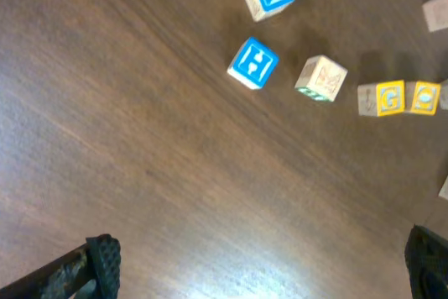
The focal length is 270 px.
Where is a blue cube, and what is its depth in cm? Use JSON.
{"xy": [252, 62], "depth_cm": 22.2}
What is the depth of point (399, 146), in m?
0.309
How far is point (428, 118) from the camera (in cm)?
31.2
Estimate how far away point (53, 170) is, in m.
0.227
